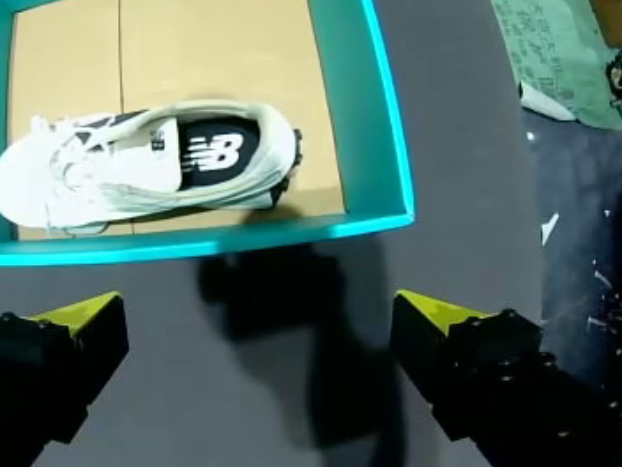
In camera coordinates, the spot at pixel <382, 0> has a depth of 37.8cm.
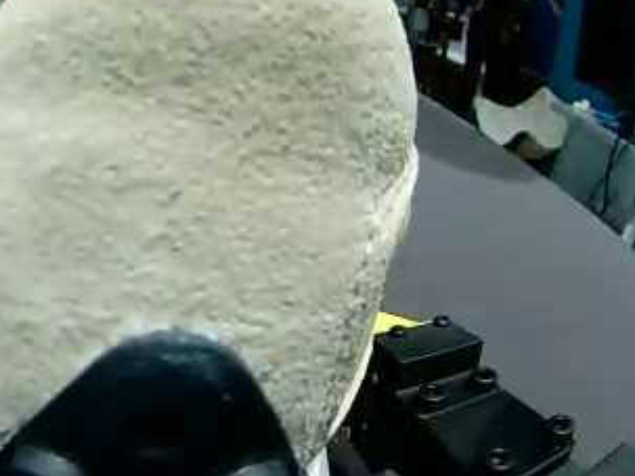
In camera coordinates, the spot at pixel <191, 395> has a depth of 4.9cm.
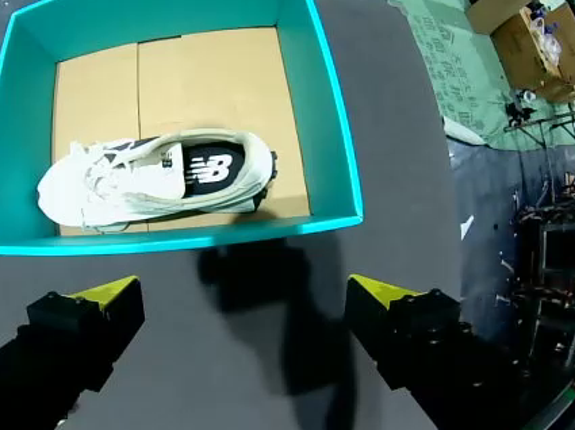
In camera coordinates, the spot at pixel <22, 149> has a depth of 22.8cm.
